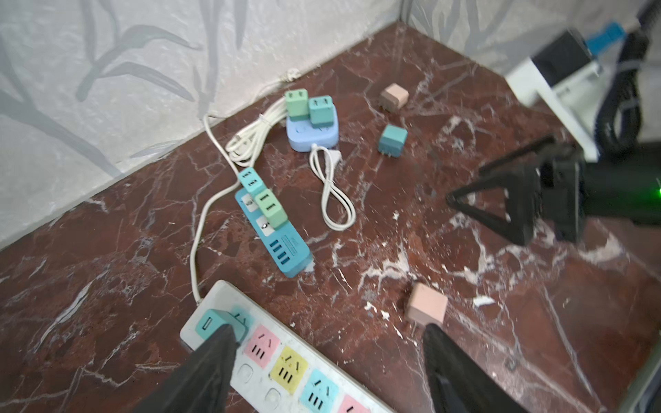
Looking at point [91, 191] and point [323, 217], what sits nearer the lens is point [323, 217].
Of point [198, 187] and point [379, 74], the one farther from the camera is point [379, 74].
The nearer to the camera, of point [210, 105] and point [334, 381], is point [334, 381].
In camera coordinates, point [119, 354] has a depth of 32.1 centimeters.
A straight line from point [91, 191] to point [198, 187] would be 22.1 centimeters long.
